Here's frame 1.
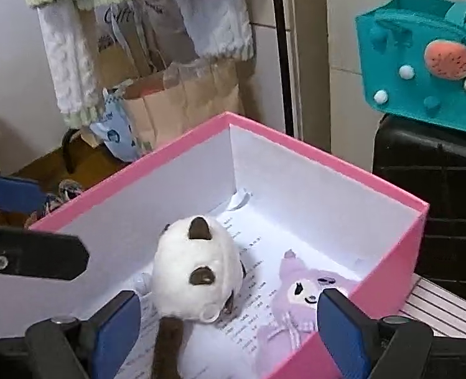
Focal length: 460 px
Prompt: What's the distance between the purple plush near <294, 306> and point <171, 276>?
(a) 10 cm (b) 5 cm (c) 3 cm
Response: (a) 10 cm

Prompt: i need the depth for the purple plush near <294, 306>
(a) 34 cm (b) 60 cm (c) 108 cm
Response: (a) 34 cm

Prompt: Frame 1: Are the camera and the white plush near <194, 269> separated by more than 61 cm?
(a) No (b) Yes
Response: (a) No

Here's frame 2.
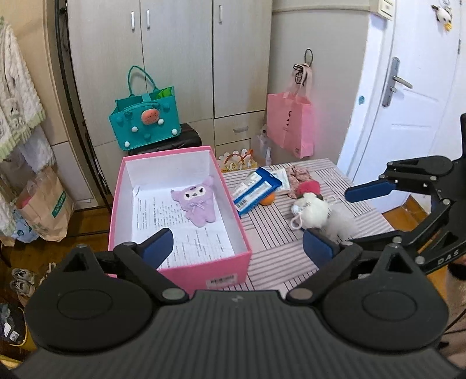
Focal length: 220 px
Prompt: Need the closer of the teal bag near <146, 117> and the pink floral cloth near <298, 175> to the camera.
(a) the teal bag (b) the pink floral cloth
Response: (b) the pink floral cloth

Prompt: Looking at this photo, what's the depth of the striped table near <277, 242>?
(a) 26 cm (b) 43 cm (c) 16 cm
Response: (b) 43 cm

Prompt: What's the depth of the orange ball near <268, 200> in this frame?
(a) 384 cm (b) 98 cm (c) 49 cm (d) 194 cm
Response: (c) 49 cm

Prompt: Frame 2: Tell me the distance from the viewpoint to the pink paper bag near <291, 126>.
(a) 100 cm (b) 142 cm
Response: (a) 100 cm

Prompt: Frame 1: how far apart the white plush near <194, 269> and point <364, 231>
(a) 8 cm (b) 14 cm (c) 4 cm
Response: (b) 14 cm

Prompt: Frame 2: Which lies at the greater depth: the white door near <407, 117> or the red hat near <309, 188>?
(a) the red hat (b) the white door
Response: (b) the white door

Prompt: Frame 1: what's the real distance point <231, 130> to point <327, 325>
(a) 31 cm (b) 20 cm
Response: (a) 31 cm

